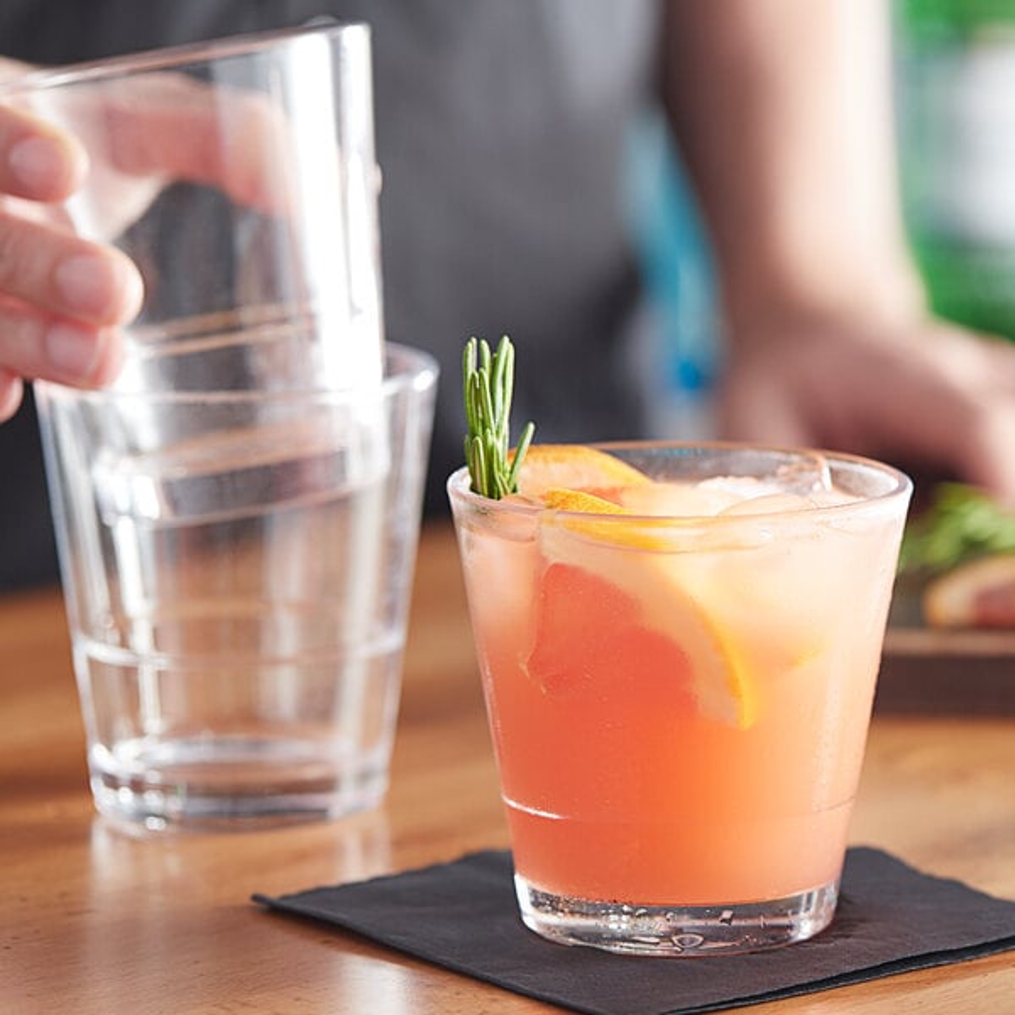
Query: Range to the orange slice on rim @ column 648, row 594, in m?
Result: 0.593 m
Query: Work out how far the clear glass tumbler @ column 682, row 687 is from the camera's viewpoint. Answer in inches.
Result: 23.6 in
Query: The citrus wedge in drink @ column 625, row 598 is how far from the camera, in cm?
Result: 59.5 cm
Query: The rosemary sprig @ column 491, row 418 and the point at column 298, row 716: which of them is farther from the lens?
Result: the point at column 298, row 716
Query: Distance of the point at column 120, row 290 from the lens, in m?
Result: 0.693 m
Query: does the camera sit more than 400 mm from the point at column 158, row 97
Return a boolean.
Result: true
